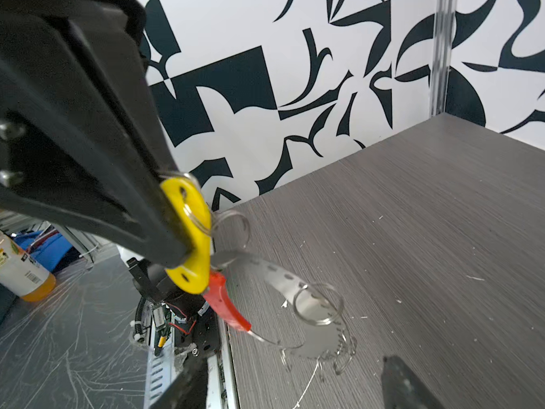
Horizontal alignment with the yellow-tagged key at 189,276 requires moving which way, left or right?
left
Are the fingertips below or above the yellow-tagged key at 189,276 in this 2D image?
below
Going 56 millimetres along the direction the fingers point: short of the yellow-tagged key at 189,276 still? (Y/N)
N
